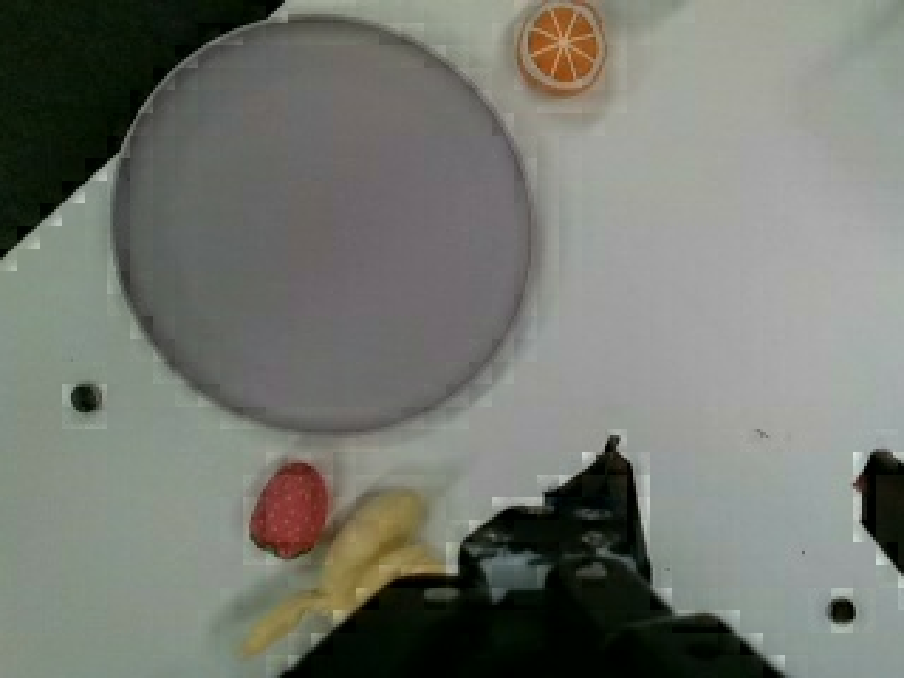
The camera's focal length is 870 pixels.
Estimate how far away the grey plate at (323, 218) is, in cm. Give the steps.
Real size ≈ 23.6 cm
Opposite edges: (114, 224), (529, 224)
Size in the image = 529 - 114 = 415 px
Distance = focal length × real size / size in the image = 870 × 23.6 / 415 = 49.5 cm
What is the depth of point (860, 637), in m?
0.53
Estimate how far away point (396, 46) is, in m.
0.51
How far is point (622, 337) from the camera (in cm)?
54.4
